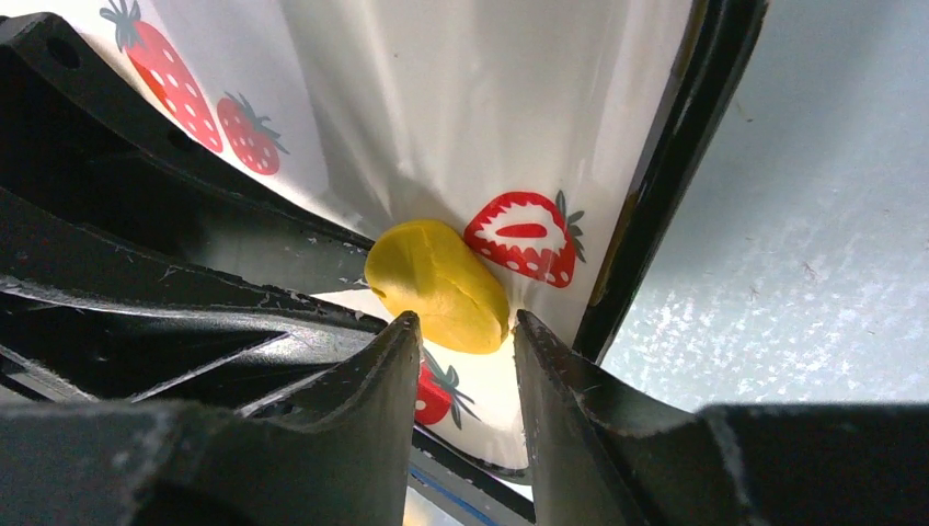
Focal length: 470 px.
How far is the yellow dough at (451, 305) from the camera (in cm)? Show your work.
True size: about 5.2 cm
Opposite edges: (388, 231), (491, 352)
Apparent size = sqrt((491 - 388)^2 + (352 - 231)^2) = 159 px
Depth = focal length * true size / apparent size = 470 * 5.2 / 159 = 15.4 cm
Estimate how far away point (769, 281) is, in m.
0.098
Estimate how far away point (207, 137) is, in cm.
20.2
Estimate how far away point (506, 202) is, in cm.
12.3
